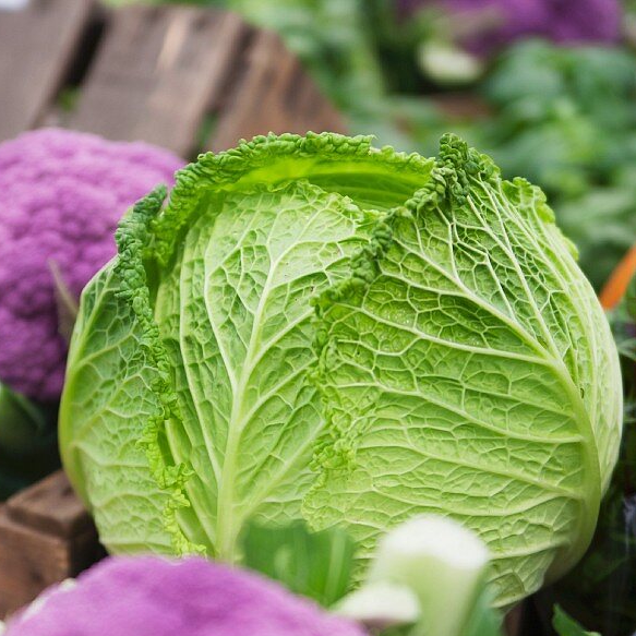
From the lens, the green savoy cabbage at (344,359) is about 48.6 cm away.
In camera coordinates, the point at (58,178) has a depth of 64.3 cm.
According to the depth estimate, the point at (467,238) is 49.5 cm from the camera.
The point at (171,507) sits 50.3 cm from the camera.
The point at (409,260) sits 48.6 cm from the camera.
